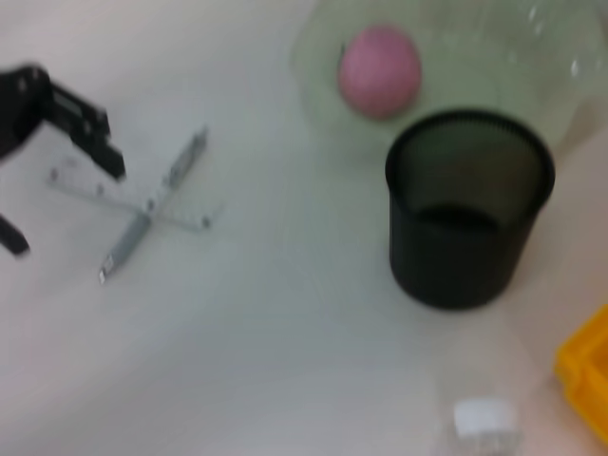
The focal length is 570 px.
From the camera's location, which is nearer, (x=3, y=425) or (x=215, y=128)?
(x=3, y=425)

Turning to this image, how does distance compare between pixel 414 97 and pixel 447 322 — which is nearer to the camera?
pixel 447 322

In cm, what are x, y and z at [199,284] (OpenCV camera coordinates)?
(-7.6, 3.7, 39.2)

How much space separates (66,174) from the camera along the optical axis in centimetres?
45.9

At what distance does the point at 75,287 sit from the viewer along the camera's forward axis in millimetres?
402

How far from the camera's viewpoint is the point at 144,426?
1.133ft

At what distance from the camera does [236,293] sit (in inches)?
15.17

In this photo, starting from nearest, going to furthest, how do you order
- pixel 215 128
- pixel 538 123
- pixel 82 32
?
1. pixel 538 123
2. pixel 215 128
3. pixel 82 32

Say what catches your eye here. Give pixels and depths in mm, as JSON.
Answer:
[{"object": "crossed ruler", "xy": [90, 185], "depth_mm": 448}]

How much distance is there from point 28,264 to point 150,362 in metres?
0.128

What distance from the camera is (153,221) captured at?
42.3cm

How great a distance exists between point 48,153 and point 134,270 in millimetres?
145

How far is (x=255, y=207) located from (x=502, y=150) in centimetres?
18.0

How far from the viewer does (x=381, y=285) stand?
0.375 meters

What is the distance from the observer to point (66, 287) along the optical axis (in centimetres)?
40.3

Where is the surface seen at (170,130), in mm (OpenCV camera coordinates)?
(-114, -81, 472)

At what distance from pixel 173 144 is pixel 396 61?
186mm

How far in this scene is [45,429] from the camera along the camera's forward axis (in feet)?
1.153
